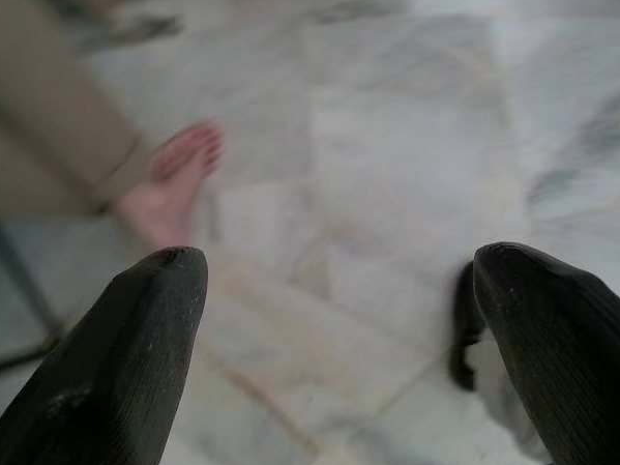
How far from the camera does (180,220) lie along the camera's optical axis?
24.81 inches

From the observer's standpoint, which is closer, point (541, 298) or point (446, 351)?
point (541, 298)

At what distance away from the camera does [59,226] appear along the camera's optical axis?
826mm

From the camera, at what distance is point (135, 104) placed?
2.681ft

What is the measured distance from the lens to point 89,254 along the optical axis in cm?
80.7

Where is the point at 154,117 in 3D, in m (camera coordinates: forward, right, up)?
(0.806, -0.300, 0.222)

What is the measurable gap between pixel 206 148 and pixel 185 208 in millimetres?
155

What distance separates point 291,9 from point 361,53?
6.50 inches

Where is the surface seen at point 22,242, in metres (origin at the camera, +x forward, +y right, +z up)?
(0.835, -0.575, -0.021)

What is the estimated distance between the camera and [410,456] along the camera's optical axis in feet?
2.036

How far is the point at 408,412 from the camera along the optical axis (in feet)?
2.065

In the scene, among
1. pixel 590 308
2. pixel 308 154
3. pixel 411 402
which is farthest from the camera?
pixel 308 154

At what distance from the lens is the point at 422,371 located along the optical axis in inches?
24.99

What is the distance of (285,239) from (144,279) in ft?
2.079

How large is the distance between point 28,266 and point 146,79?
17.24 inches

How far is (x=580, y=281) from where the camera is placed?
0.236ft

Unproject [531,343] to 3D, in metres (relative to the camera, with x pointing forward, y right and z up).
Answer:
(0.077, 0.041, -0.020)

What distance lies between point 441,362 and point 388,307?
0.368 ft

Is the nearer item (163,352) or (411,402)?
(163,352)

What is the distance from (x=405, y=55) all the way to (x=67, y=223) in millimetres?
721

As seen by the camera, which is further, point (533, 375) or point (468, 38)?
point (468, 38)

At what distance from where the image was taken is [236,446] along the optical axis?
26.57 inches

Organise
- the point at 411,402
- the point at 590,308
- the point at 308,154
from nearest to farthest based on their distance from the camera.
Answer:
the point at 590,308 → the point at 411,402 → the point at 308,154
